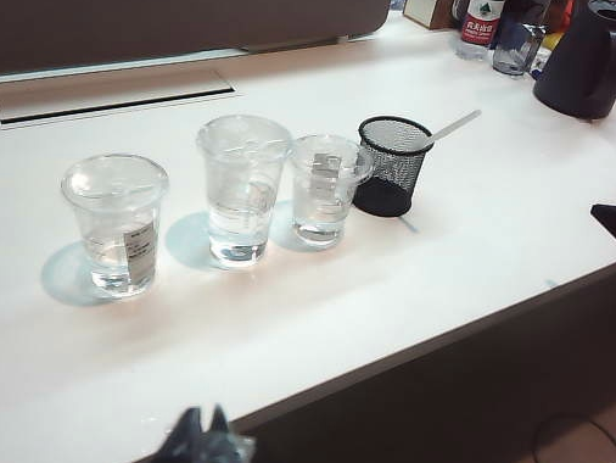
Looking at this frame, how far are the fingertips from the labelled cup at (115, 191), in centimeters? 42.5
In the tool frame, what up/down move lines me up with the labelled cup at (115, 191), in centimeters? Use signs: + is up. -14.9
